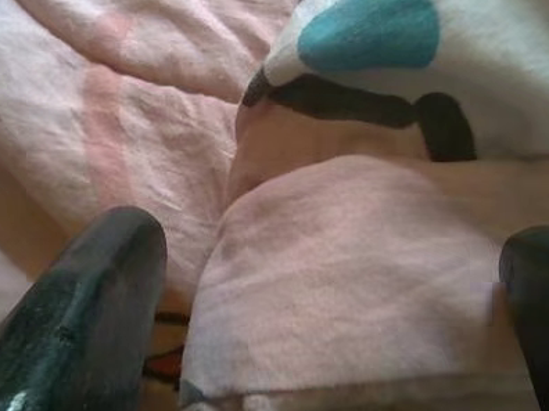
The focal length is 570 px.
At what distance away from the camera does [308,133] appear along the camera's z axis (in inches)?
4.94

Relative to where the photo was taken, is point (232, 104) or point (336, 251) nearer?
point (336, 251)

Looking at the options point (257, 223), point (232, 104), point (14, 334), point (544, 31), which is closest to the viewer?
point (14, 334)

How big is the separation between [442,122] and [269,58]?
0.04 meters

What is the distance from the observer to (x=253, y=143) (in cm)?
13.4

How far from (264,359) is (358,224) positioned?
3.4 centimetres

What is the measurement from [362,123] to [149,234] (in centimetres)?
5.2

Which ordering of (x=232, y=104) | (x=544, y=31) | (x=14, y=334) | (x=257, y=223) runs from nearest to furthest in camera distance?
1. (x=14, y=334)
2. (x=544, y=31)
3. (x=257, y=223)
4. (x=232, y=104)

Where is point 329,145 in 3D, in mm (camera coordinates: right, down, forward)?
(12, -13, 124)

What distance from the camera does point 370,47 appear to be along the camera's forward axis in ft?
0.37

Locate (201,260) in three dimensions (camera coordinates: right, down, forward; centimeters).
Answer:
(-2.0, 1.5, 15.1)

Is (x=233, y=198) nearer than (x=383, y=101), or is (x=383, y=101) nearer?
(x=383, y=101)

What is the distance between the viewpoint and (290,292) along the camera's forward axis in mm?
118

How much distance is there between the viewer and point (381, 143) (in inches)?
4.74

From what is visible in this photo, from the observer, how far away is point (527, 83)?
10.9 cm

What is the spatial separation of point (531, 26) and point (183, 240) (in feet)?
0.32

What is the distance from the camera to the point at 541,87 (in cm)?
10.8

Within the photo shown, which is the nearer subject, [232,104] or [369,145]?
[369,145]

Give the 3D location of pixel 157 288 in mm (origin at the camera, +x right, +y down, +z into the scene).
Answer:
(-21, 15, 102)

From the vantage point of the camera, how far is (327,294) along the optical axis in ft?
0.38

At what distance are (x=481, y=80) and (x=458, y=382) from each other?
5.9 centimetres

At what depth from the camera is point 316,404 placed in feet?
0.34

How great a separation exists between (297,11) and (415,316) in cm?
7.2
